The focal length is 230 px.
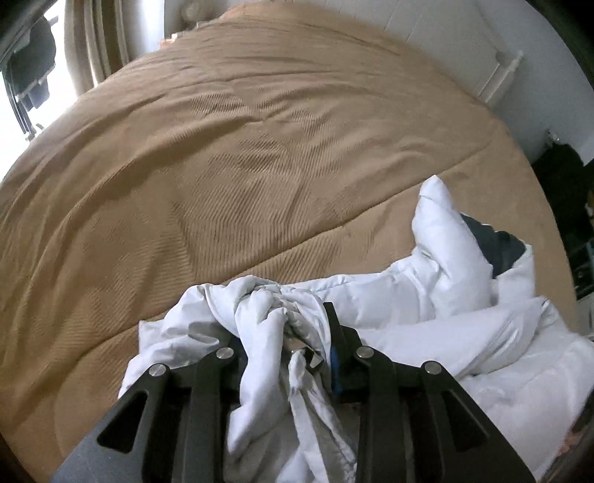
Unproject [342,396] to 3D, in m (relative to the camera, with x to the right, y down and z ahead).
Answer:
(0.016, 0.049, 0.066)

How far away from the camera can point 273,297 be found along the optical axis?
101 millimetres

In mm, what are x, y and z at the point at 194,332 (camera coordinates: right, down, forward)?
(-51, 42, 105)

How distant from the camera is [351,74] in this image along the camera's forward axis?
1.261 ft

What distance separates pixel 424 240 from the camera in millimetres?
180

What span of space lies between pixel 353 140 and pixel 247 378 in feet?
0.94

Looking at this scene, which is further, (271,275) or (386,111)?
(386,111)

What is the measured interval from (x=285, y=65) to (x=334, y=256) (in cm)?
40.5

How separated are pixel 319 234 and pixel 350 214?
39 millimetres

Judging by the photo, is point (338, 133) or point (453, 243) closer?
point (453, 243)

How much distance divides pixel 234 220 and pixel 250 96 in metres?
0.22

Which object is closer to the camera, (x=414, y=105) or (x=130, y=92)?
(x=130, y=92)

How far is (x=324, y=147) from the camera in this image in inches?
9.65

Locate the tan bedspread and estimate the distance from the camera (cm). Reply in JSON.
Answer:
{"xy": [230, 156], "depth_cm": 20.7}

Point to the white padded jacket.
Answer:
(427, 320)

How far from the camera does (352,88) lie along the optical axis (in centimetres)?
34.5

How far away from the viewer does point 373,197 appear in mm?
222

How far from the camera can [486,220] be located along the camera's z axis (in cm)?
25.2

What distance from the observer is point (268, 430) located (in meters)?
0.06
